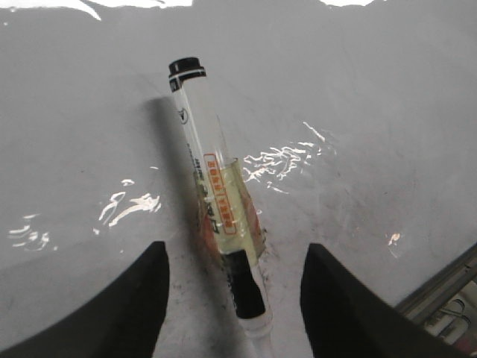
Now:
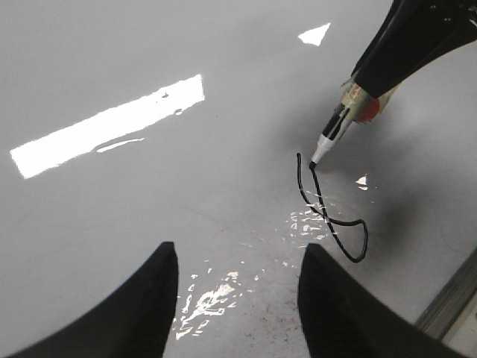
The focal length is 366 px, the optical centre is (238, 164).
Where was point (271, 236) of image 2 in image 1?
[251, 167]
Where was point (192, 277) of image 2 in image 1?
[128, 182]
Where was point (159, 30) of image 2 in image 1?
out of view
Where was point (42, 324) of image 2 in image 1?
out of view
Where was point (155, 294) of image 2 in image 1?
on the gripper
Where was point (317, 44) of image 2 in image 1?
out of view
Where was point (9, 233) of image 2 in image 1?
out of view
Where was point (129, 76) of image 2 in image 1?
out of view
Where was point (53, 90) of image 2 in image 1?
out of view
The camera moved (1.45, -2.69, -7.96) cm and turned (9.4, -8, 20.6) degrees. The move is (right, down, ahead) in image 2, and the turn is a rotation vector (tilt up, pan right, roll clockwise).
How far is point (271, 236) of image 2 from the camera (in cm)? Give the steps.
Match in image 1: (251, 167)
Lens distortion: small
Corrected for the turn = (251, 167) rotated by (-9.4, 8, -20.6) degrees = (313, 213)
Parallax in x = 313 - 271 = 42 px
Pixels from centre = 313 - 238 = 75 px
Depth = (focal length * move right - pixels from centre * move ahead) / parallax = (366 * 1.45 - 75 * (-7.96)) / 42 = (530.7 - (-597)) / 42 = 1127.7 / 42 = 26.9 cm
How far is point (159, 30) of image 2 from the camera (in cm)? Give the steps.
Match in image 1: out of view, so can't triangulate
Depth by eye ≈ 30.4 cm
